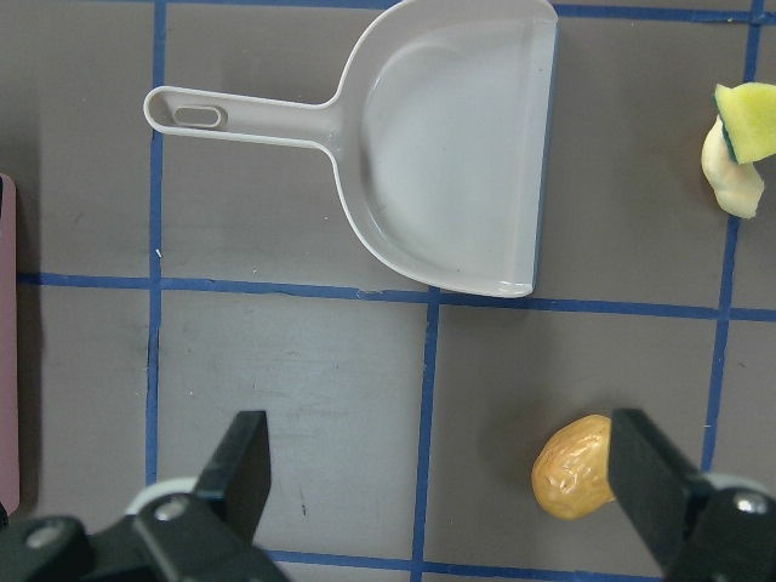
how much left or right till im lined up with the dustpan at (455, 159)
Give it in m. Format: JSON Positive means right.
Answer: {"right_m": 0.028}
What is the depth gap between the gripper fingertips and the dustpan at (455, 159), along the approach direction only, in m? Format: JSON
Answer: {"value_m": 0.326}
